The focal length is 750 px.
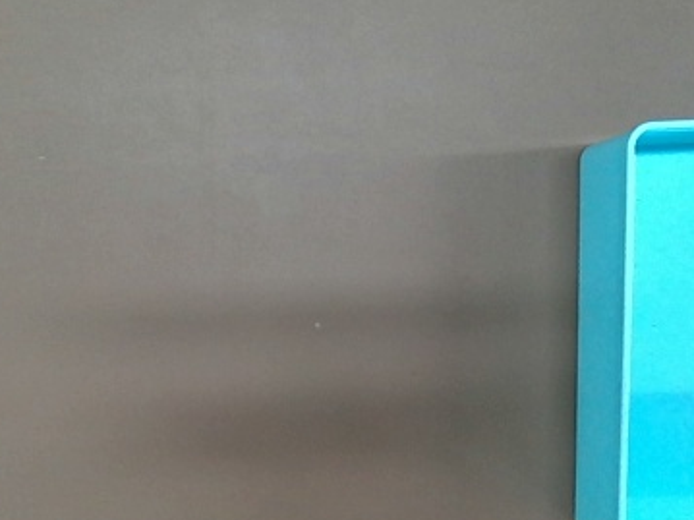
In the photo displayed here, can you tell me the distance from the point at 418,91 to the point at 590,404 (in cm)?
25.9

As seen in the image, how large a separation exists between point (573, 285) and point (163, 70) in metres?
0.342

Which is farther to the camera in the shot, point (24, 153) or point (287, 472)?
point (287, 472)

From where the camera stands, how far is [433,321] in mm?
572

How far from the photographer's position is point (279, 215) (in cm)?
55.5

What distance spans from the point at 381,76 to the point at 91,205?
0.761ft

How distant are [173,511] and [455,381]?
0.244 metres

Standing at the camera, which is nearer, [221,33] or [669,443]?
[221,33]

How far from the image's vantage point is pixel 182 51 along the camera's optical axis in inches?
21.16

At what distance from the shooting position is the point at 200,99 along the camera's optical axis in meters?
0.542

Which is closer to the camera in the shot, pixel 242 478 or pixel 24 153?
pixel 24 153

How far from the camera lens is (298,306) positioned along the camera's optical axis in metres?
0.563

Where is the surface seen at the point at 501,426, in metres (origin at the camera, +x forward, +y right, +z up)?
(0.585, 0.119, -0.130)

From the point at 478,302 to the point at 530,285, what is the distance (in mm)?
41

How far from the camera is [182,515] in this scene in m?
0.574

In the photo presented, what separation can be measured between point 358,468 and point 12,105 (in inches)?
14.86

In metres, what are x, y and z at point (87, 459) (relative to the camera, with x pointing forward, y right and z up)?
(0.564, -0.203, -0.156)

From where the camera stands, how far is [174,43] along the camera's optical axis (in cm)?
53.7

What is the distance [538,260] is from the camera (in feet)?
1.880

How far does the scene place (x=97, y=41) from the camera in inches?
20.95

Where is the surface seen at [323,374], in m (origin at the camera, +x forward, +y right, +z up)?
(0.570, -0.018, -0.088)
